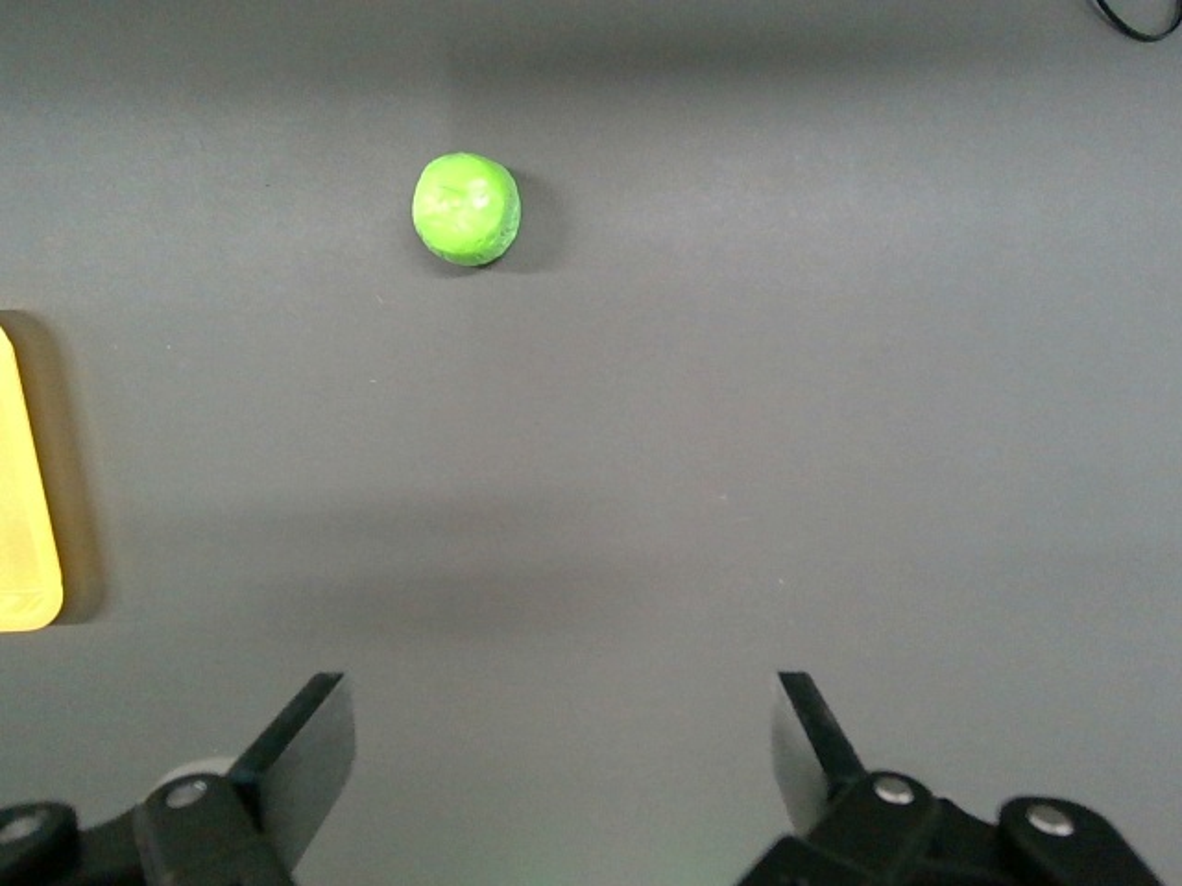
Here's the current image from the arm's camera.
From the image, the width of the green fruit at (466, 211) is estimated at 3 inches.
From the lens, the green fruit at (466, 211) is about 18 inches away.
